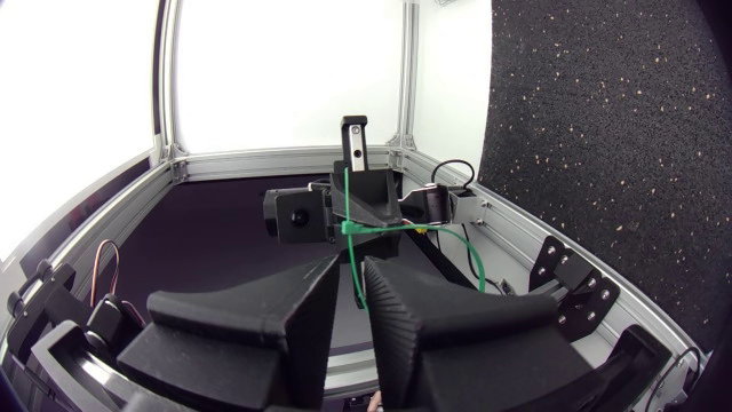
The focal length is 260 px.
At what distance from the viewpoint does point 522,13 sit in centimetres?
31.1

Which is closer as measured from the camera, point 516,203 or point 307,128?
point 516,203

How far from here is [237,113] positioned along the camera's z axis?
692 mm

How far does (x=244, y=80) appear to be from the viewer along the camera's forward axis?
662mm

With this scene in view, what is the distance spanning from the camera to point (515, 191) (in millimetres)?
414

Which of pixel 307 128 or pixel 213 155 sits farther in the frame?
pixel 307 128

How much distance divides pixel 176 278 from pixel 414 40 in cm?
198.7

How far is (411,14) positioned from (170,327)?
897 mm

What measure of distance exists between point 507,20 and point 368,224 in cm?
49.3

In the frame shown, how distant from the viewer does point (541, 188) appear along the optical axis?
353 millimetres

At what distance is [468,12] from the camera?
0.461 m

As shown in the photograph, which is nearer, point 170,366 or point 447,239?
point 170,366

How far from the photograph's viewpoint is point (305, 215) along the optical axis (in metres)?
0.224

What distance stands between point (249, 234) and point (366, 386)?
2.282 meters

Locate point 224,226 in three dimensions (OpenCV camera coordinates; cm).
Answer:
(-128.8, 32.6, 233.1)

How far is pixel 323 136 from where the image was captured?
79.2 cm

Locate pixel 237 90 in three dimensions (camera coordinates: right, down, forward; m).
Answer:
(-0.346, -0.300, 0.668)

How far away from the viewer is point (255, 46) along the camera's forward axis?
2.079 ft

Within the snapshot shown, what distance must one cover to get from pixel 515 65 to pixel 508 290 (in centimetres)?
43.1

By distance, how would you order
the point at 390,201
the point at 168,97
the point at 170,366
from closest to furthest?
the point at 170,366 < the point at 390,201 < the point at 168,97

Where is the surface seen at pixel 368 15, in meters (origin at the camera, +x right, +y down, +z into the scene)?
(0.043, -0.558, 0.680)

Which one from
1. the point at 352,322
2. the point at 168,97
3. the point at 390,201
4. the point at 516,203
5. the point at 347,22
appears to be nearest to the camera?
the point at 390,201

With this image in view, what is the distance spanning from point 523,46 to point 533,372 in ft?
1.645
